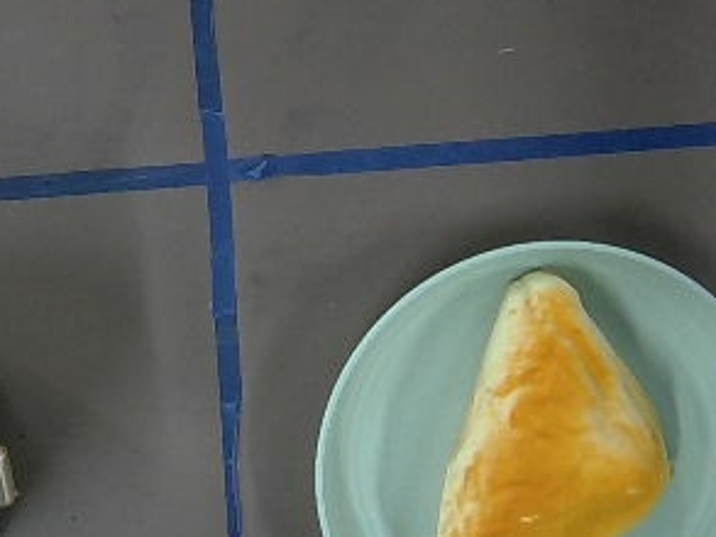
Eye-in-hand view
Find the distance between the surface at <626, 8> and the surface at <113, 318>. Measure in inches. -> The distance is about 10.1 in.
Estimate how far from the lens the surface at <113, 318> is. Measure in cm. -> The camera is 48.5 cm from the surface at <113, 318>.
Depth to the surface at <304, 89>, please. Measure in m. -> The camera is 0.476 m from the surface at <304, 89>.
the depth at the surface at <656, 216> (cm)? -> About 50.9 cm from the camera.
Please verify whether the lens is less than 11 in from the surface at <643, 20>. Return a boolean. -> false
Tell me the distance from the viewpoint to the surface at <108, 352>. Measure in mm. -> Approximately 488 mm.
